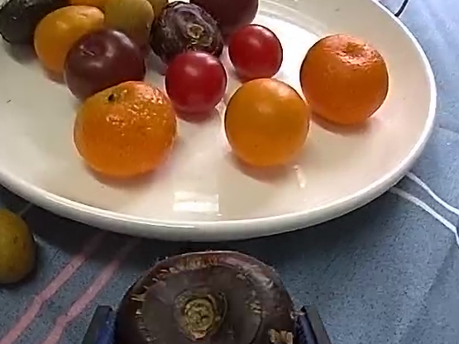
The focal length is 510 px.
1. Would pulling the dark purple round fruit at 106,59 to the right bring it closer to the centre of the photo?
yes
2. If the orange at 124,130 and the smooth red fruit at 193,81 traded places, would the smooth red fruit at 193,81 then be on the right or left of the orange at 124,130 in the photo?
left
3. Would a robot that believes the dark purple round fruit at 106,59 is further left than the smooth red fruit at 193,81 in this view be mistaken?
no
